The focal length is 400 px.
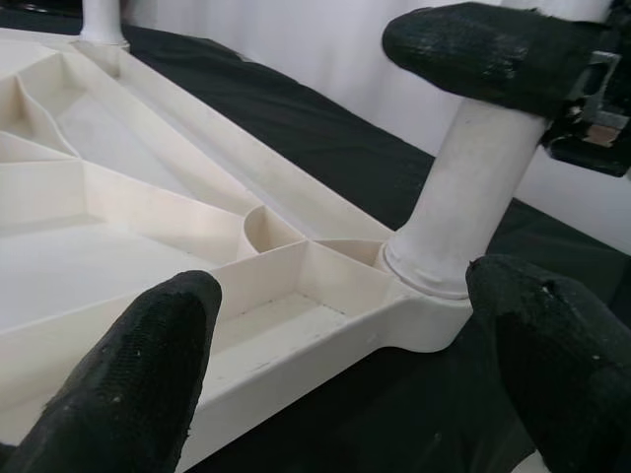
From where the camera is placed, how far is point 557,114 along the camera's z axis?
14.9 centimetres

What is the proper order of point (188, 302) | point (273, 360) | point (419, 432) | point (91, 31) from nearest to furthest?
point (188, 302) < point (273, 360) < point (419, 432) < point (91, 31)

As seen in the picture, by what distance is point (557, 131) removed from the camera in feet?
0.526

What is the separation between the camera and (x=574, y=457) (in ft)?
0.210

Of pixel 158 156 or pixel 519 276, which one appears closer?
pixel 519 276

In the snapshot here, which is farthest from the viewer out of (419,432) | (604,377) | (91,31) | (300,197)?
(91,31)

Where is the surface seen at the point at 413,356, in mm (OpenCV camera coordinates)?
(52, 65, 218)

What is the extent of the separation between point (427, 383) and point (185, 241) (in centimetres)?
14.9

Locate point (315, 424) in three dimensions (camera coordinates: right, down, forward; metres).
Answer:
(-0.001, 0.082, 0.175)

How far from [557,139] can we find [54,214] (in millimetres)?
245

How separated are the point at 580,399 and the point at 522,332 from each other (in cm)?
1.6

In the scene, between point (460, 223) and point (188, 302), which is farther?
point (460, 223)

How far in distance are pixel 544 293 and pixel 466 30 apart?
10.2 centimetres

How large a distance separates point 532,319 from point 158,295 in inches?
2.81

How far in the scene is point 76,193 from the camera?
22.2cm

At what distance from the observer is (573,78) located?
13.6 centimetres

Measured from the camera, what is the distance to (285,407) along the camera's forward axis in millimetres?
177

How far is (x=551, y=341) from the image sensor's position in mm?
68

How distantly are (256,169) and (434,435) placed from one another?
21.5cm

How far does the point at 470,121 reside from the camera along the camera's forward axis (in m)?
0.168

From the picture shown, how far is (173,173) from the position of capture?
28.1 centimetres

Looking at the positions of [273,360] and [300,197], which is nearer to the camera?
[273,360]

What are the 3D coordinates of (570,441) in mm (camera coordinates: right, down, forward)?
(41, 33, 65)
